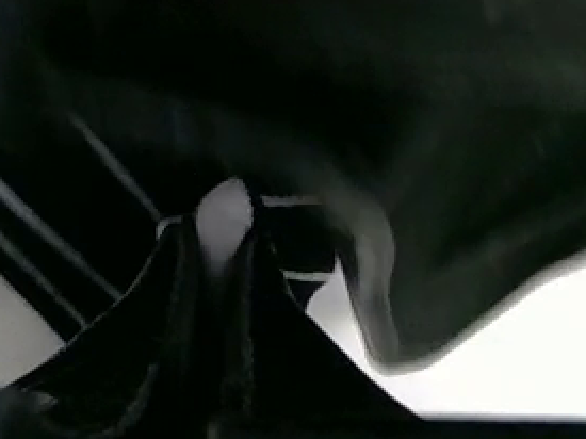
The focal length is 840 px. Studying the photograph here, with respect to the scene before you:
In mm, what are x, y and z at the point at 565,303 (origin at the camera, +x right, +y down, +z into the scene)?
(69, 21, 218)

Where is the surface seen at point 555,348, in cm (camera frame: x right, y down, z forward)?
(6.7, 3.2, 21.8)

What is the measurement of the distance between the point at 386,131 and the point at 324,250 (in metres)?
0.098

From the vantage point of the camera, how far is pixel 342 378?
0.084 meters

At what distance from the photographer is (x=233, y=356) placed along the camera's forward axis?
0.090m

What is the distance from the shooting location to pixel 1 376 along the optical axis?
149 mm

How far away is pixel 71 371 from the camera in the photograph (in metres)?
0.084

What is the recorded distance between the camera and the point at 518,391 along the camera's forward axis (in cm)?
21.4

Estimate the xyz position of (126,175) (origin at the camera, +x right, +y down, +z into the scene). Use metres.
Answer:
(-0.030, -0.008, 0.149)

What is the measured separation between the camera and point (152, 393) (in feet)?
0.255

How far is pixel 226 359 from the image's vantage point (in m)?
0.090

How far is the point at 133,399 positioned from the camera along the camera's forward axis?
77 millimetres

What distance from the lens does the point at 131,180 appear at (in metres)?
0.149

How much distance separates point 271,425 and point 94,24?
0.074ft

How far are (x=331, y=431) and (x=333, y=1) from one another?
0.025m
